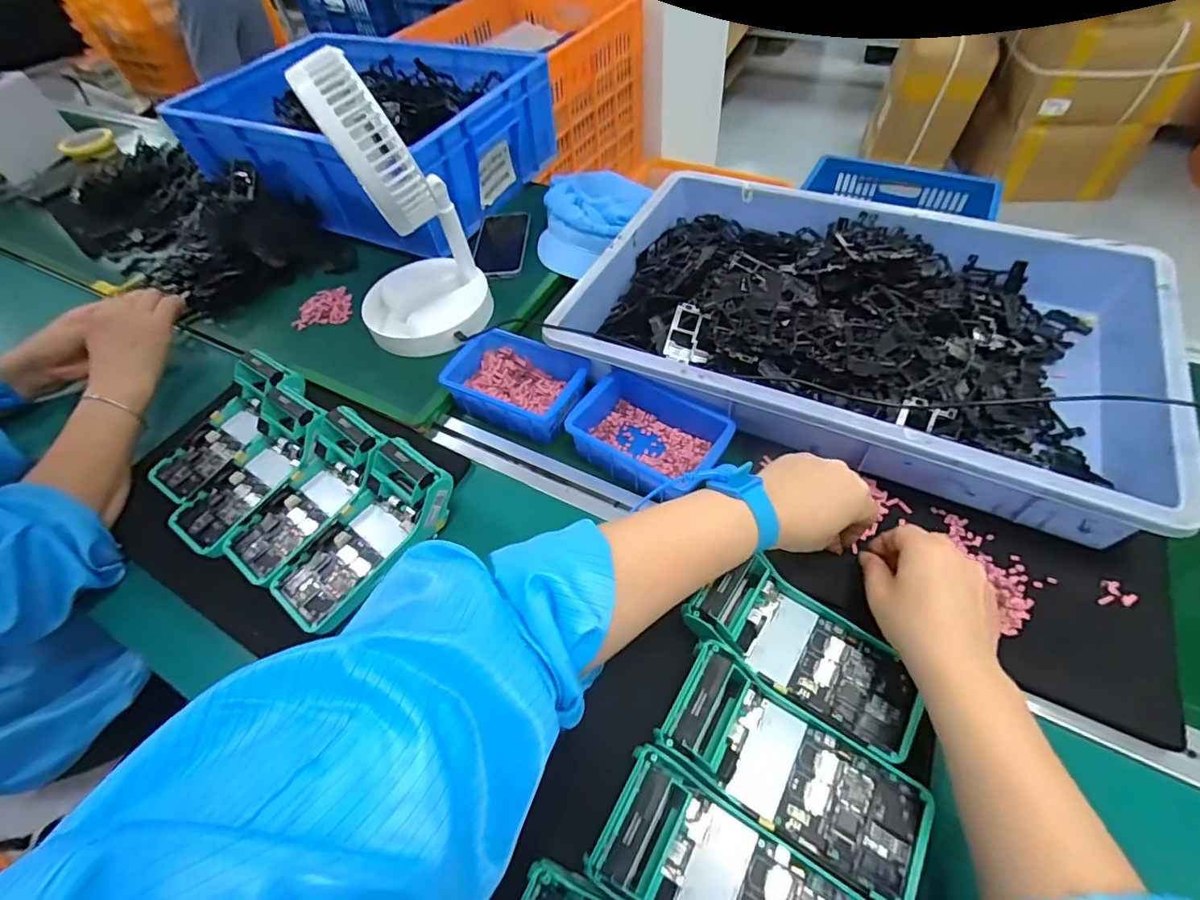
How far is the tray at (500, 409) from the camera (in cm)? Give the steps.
Endpoints: (452, 357), (574, 405)
Physical size ~ 15.0 cm
Size in pixels = sqrt((574 - 452)**2 + (405 - 357)**2) = 131 px
Focal length ~ 510 px
Distance = focal length * physical size / size in pixels = 510 * 15.0 / 131 = 58.4 cm
